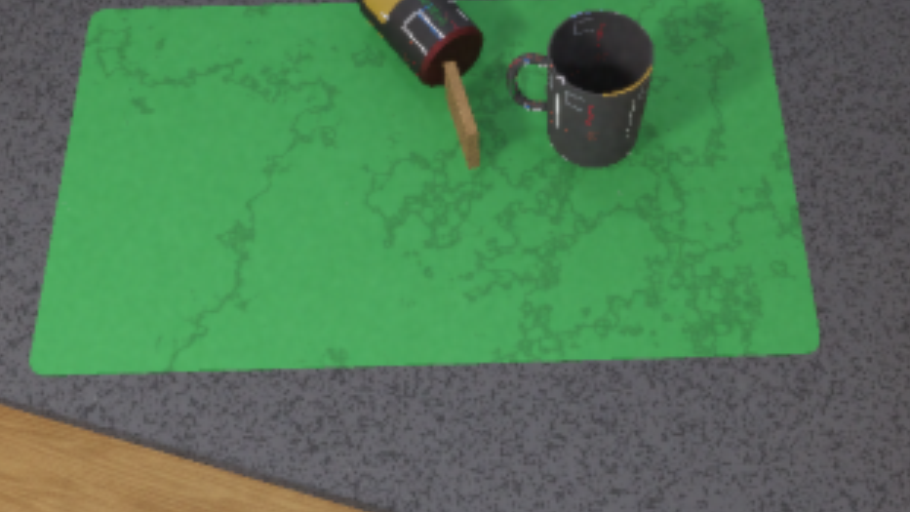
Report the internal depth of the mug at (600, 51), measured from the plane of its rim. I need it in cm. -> 11.8
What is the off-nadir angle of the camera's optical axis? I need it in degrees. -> 28
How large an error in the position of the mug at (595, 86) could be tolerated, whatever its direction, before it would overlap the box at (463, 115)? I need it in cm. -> 3.8
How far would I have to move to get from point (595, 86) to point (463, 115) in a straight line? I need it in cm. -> 14.6
